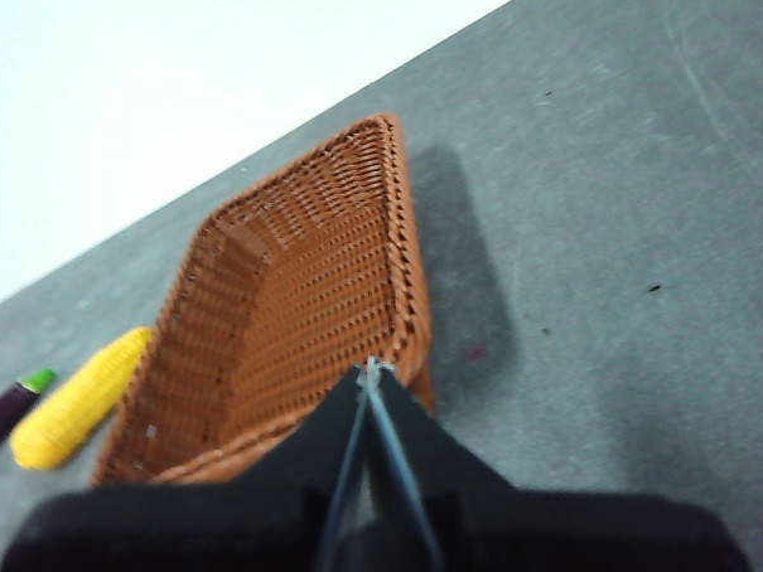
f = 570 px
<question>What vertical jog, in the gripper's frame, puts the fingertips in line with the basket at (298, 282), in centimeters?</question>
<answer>9.3 cm down</answer>
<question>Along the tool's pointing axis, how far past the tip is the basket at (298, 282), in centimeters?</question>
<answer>29.0 cm</answer>
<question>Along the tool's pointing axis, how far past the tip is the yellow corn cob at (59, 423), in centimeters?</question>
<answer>25.9 cm</answer>
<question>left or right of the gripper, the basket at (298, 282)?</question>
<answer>left</answer>
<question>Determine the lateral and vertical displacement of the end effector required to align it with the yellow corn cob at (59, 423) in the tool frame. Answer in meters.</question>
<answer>0.240 m to the left, 0.196 m down</answer>
